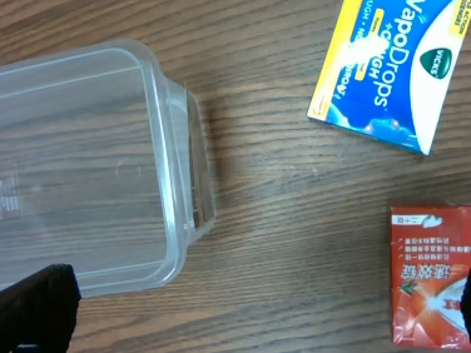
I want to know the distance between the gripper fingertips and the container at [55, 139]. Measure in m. 0.298 m
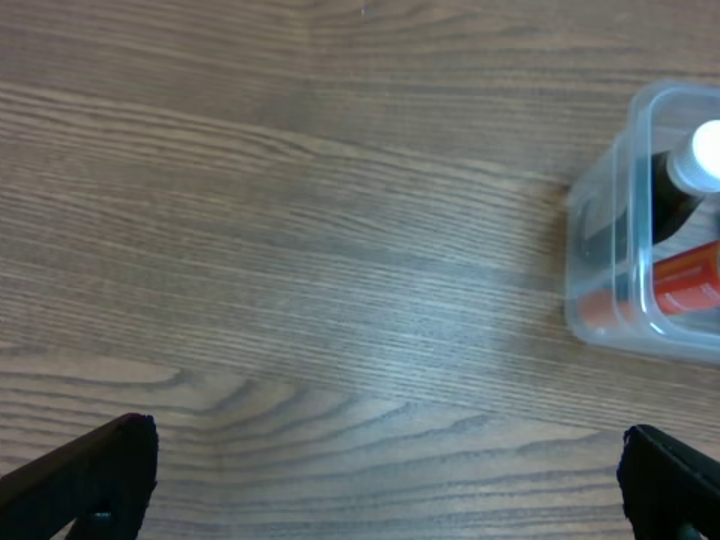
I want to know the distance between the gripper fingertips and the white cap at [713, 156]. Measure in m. 0.205 m
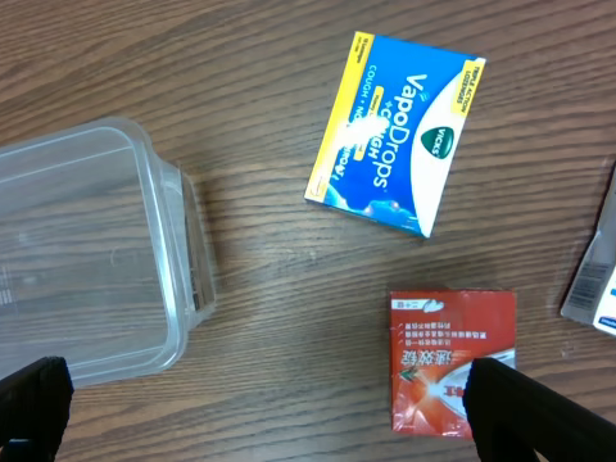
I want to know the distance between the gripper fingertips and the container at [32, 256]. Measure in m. 0.303 m
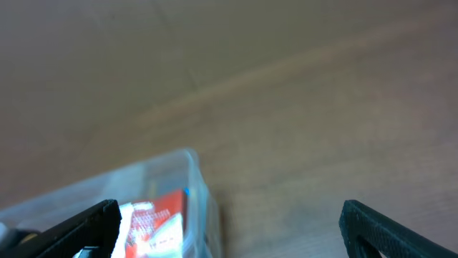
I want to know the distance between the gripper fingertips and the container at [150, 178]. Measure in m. 0.251 m
